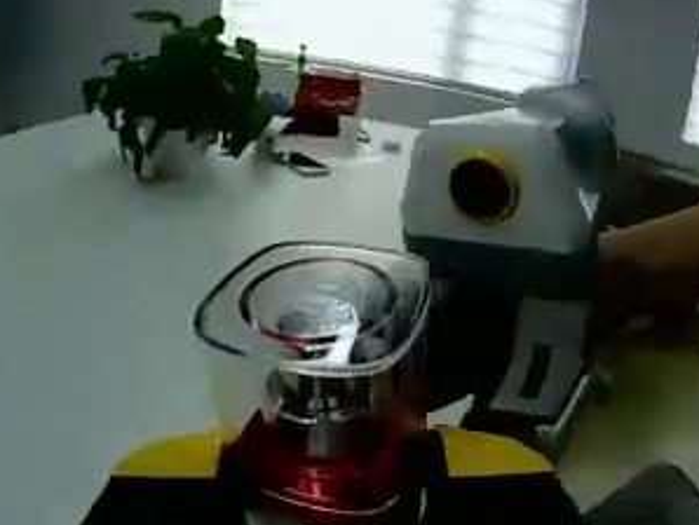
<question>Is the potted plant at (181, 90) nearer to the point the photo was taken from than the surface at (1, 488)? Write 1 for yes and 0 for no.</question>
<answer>0</answer>
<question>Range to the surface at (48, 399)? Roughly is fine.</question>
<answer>approximately 39 cm</answer>
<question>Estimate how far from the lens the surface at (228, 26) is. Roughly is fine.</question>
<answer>approximately 228 cm</answer>
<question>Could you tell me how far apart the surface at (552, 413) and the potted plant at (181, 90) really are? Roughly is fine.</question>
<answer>approximately 86 cm</answer>
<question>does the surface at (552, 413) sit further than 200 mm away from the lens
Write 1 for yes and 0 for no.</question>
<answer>0</answer>
